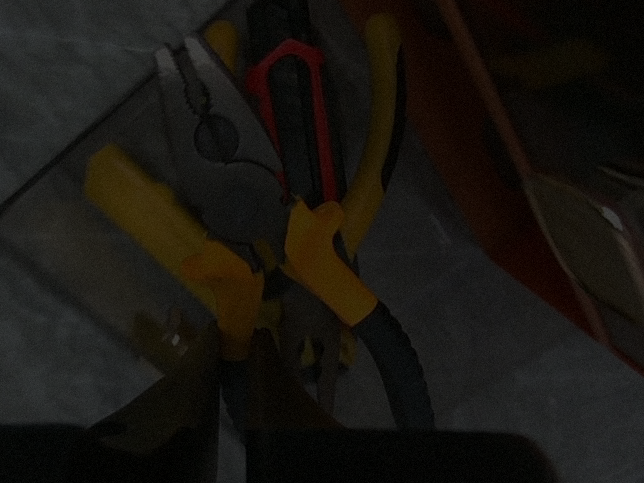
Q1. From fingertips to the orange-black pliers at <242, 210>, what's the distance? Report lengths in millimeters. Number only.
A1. 40

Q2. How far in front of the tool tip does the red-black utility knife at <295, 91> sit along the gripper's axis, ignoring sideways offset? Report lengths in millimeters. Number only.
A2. 65

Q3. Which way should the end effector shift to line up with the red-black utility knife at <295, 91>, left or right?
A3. right

